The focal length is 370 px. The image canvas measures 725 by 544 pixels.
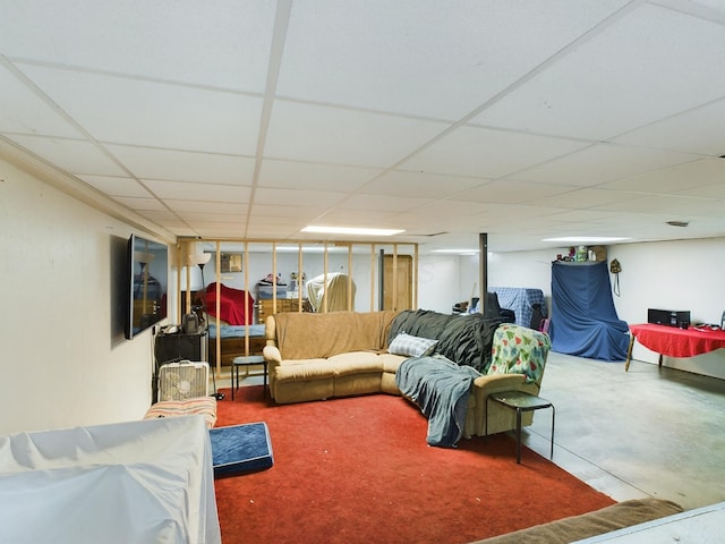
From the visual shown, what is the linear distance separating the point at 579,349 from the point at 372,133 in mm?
6875

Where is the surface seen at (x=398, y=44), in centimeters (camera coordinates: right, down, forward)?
(8, -50, 83)

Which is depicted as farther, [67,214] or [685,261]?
[685,261]

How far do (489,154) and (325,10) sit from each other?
1079 mm

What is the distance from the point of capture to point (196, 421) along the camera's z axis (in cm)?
145

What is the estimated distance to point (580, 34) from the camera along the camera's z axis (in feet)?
2.60

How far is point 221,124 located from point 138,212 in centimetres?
231

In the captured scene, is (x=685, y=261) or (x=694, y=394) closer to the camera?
(x=694, y=394)

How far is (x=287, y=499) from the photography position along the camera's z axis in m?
2.47

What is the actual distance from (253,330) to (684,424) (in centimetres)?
572

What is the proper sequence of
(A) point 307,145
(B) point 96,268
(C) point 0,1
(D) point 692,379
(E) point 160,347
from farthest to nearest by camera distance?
(D) point 692,379
(E) point 160,347
(B) point 96,268
(A) point 307,145
(C) point 0,1

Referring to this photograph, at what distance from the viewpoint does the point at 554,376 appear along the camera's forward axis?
5.39 m

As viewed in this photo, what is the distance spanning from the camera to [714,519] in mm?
720

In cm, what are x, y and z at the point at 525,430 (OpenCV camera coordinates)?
(158, 154, 363)

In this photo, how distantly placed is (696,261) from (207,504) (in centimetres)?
708

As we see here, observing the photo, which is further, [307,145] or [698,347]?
[698,347]

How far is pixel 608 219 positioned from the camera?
11.7ft

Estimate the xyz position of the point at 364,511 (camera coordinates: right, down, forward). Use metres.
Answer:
(0.01, 1.50, 2.34)

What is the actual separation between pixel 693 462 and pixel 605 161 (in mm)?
2831

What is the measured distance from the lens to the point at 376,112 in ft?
3.87

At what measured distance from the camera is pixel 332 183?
2117mm

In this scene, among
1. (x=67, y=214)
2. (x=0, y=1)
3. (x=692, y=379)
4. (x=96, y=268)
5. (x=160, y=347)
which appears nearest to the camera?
(x=0, y=1)

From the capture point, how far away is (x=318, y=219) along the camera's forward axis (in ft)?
11.7
